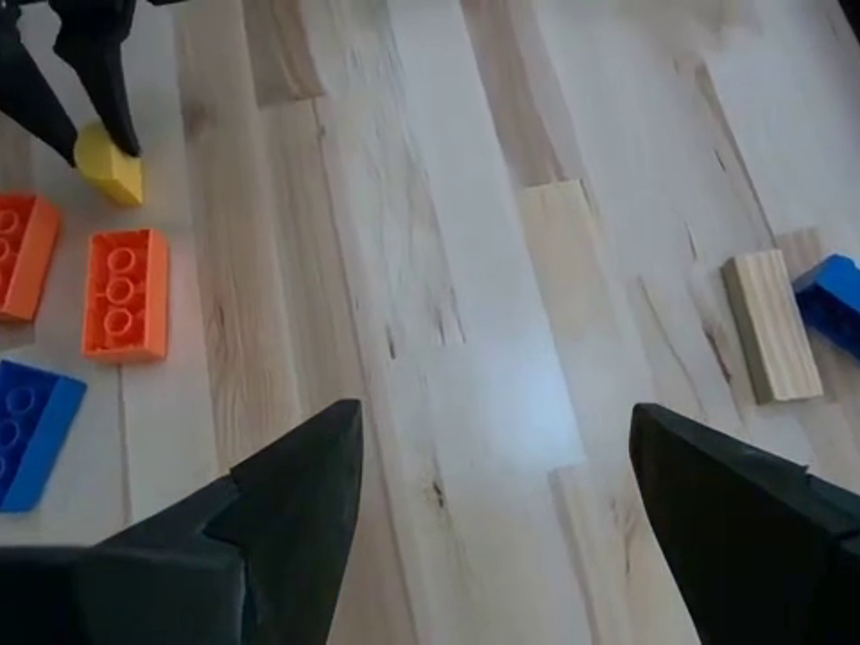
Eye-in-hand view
I need to move sideways to line up with the blue block located at (31, 402), and the move is 20.9 centimetres left.
Looking down the gripper's axis, the fingertips are behind the orange block located at (126, 289) by 18.1 centimetres.
The left-right offset of the orange block located at (126, 289) with respect to the end effector is 17.1 centimetres left.
